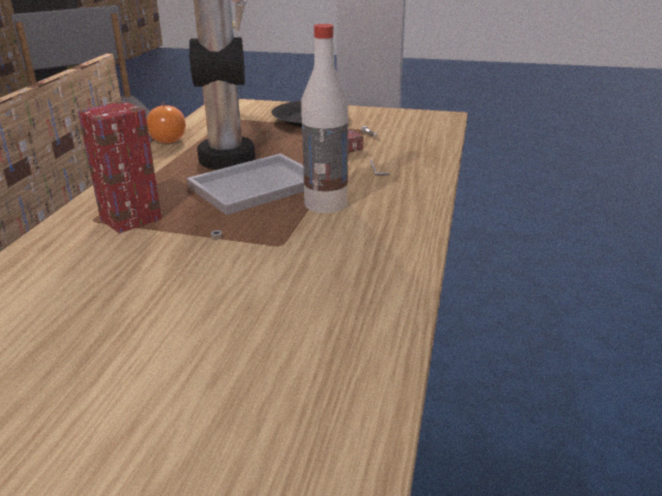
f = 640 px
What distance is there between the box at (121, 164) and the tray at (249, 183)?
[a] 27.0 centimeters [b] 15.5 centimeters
[a]

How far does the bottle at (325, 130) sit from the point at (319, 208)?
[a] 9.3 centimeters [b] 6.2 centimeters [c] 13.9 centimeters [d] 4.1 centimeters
[c]

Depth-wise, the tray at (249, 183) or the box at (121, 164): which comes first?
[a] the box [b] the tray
[a]

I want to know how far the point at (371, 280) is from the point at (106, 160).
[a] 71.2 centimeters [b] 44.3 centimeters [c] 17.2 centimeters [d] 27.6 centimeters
[b]

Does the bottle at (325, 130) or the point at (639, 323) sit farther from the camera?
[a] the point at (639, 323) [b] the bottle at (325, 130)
[a]

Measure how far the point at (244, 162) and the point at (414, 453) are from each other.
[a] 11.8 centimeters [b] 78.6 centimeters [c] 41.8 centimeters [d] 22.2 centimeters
[b]

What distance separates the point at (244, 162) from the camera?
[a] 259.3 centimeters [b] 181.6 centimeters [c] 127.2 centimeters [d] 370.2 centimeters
[c]

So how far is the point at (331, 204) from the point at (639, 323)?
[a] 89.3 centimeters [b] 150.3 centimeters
[b]

